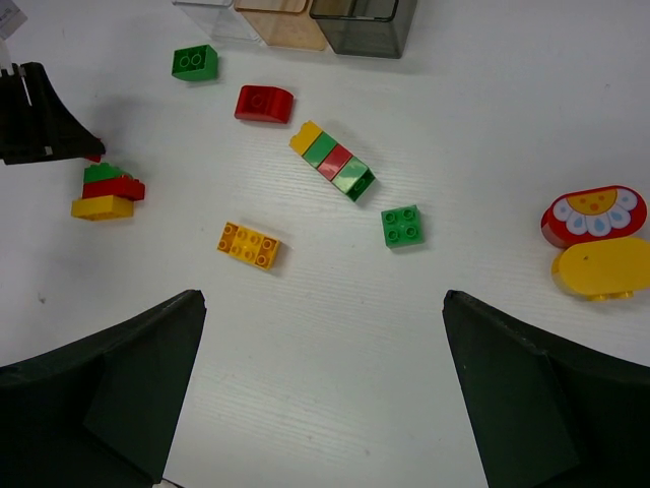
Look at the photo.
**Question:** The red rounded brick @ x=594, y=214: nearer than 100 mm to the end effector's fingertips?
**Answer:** no

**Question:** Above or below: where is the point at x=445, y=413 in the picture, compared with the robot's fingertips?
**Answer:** below

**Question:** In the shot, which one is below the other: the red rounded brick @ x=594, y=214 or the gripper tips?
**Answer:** the gripper tips

